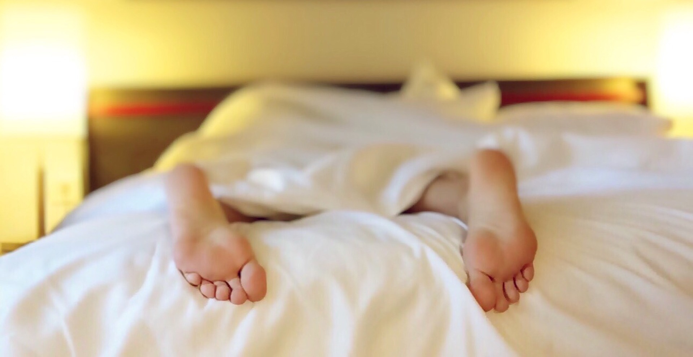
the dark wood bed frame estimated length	6.1 feet.
